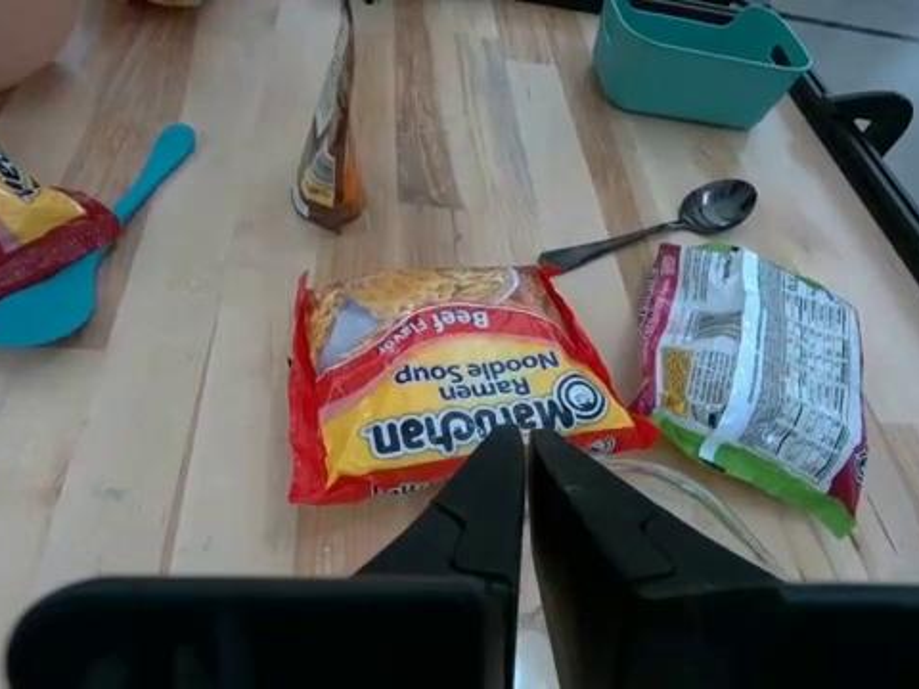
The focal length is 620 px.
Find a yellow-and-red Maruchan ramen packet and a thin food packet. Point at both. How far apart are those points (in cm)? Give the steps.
Yellow-and-red Maruchan ramen packet: pixel (445, 355), depth ≈ 25.4 cm
Thin food packet: pixel (751, 400), depth ≈ 27.2 cm
Offset across the image ≈ 13.5 cm
Depth offset = 27.2 - 25.4 = 1.8 cm
Distance = √(offset across the image² + depth offset²) = √(13.5² + 1.8²) = 13.6 cm
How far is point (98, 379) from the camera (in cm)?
26.3
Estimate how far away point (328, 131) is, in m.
0.315
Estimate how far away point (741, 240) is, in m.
0.415
